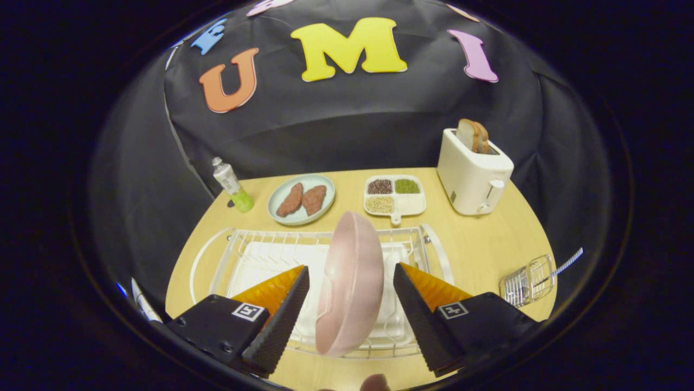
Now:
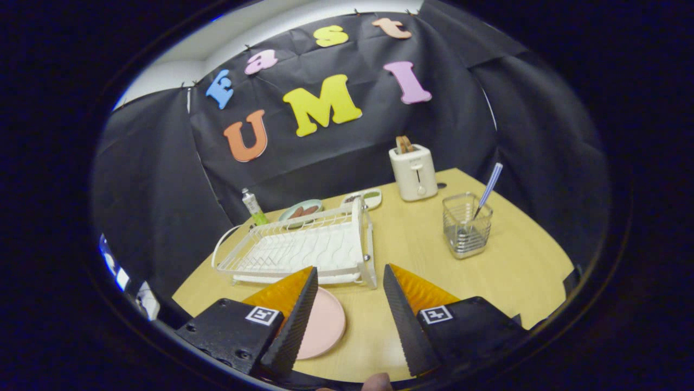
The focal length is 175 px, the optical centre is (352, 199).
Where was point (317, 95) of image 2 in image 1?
[346, 34]
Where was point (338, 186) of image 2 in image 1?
[352, 155]
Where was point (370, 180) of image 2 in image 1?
[398, 154]
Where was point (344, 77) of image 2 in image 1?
[390, 22]
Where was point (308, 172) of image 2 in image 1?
[312, 132]
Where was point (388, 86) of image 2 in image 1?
[449, 50]
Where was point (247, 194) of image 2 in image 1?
[221, 168]
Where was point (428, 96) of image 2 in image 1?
[495, 79]
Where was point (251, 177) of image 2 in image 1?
[229, 132]
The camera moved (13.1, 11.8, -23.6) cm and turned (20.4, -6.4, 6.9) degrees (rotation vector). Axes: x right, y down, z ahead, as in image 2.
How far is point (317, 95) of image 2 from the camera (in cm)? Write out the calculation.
In image 1: (346, 34)
Lens distortion: too large to triangulate
Depth ~ 71.6 cm
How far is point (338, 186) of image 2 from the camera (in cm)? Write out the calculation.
In image 1: (352, 155)
Lens distortion: too large to triangulate
Depth ~ 90.3 cm
